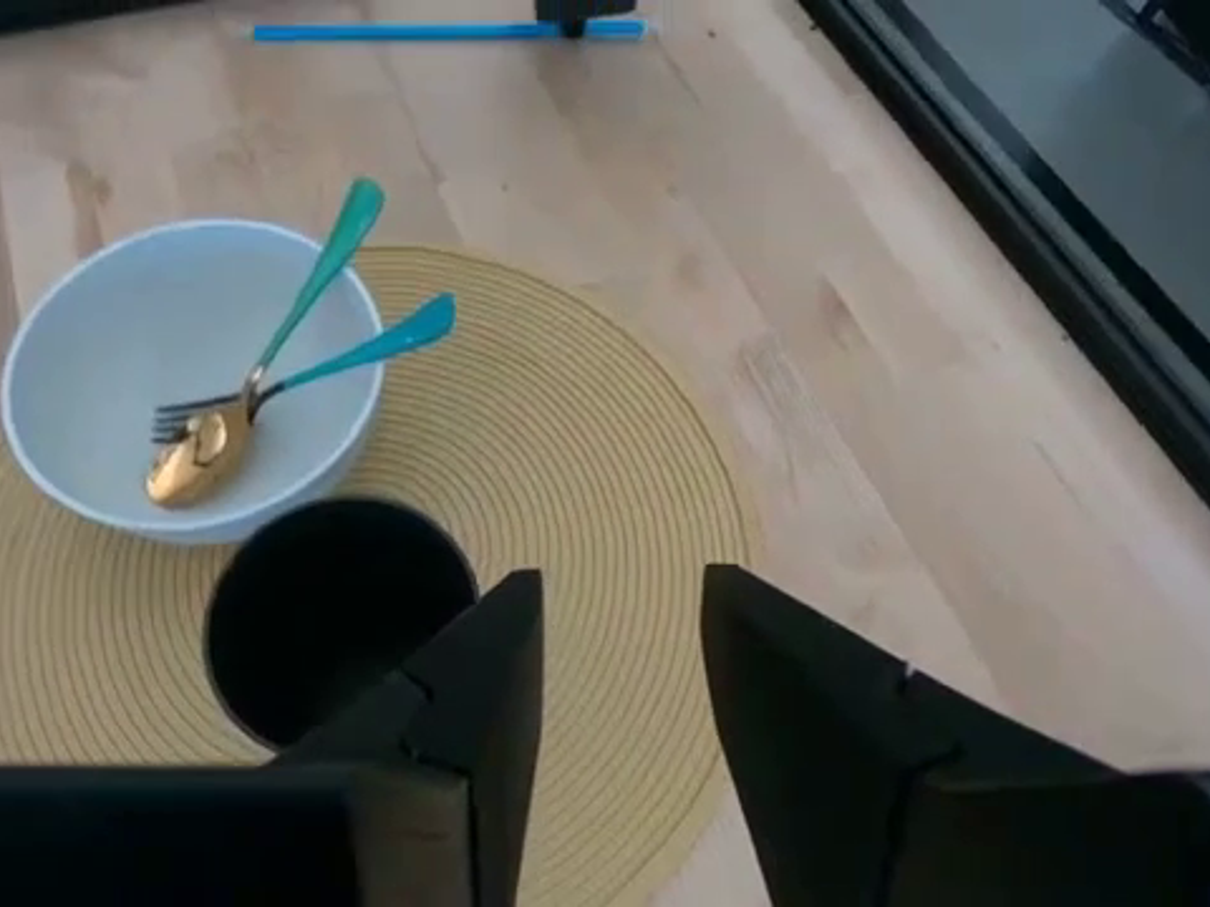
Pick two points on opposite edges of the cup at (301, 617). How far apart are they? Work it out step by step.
Actual size ≈ 7.4 cm
Edges: (213, 684), (430, 520)
Size in the image = √((430 - 213)² + (684 - 520)²) = 272 px
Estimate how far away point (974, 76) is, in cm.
184.9
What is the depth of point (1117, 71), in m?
1.895
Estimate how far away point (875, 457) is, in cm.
40.9
